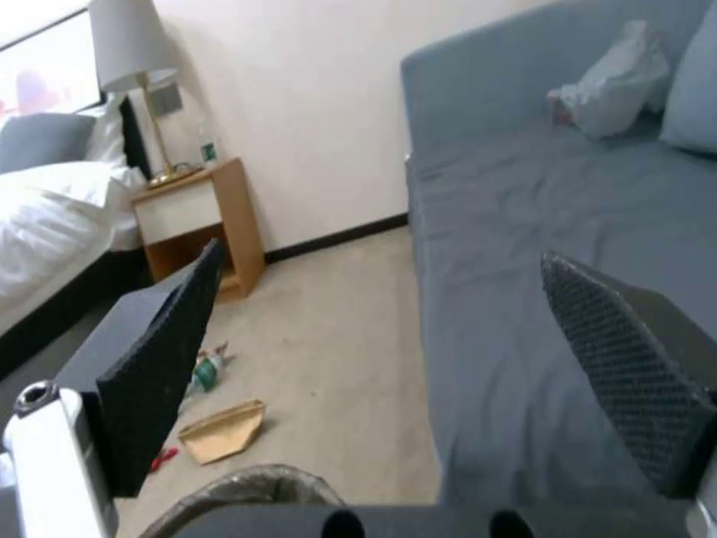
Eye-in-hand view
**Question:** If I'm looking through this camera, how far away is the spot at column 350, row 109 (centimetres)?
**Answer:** approximately 164 cm

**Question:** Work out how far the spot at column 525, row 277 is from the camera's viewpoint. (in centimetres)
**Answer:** approximately 47 cm

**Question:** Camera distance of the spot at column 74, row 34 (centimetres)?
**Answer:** approximately 160 cm

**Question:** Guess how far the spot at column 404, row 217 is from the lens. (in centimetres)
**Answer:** approximately 179 cm

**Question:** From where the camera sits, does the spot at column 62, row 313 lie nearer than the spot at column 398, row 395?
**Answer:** no

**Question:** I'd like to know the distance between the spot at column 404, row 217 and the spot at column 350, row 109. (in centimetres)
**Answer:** approximately 45 cm

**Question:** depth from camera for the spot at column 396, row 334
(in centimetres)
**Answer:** approximately 107 cm

